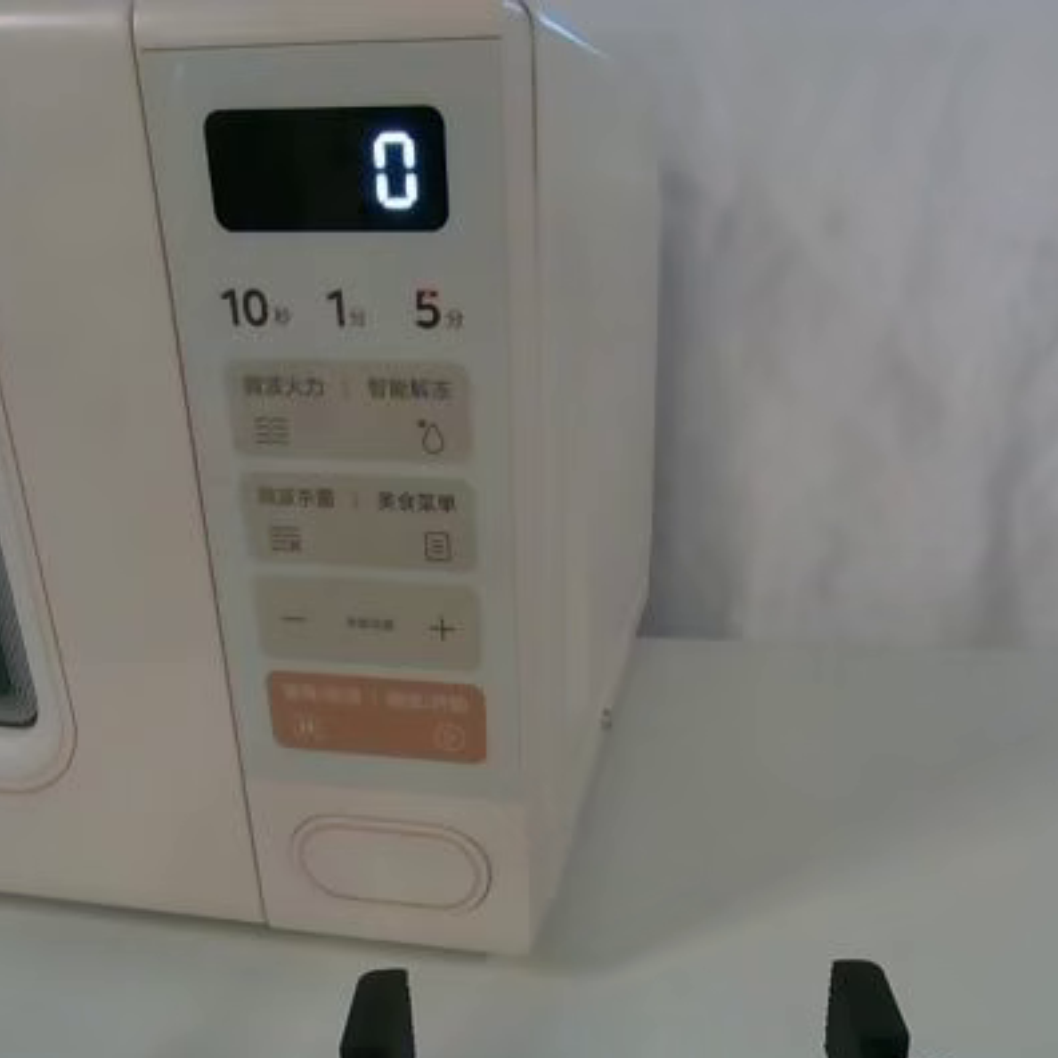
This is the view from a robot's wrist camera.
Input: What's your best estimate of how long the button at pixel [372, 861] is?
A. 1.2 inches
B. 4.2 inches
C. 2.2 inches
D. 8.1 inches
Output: C. 2.2 inches
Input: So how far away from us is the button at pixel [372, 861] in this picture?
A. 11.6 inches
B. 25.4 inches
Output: A. 11.6 inches
